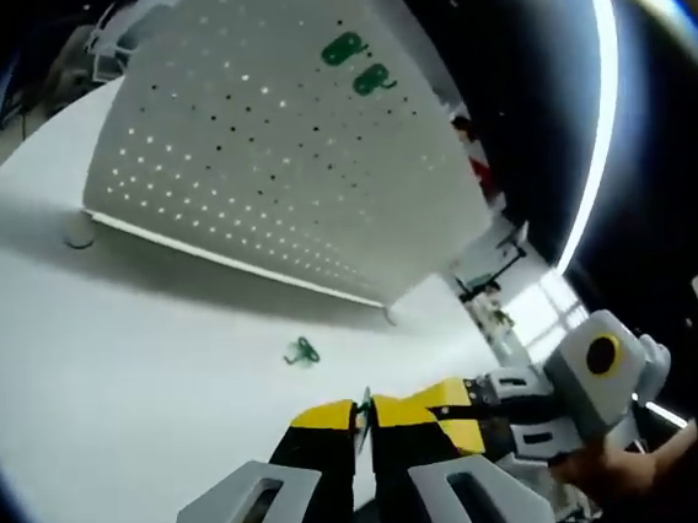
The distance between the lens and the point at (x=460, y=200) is 468mm.
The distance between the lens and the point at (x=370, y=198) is 383mm.
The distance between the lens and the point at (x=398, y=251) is 518mm.
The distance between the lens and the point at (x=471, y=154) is 3497mm.
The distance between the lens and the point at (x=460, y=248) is 622mm.
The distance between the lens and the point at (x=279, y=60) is 192mm.
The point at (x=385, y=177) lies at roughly 361mm from the camera.
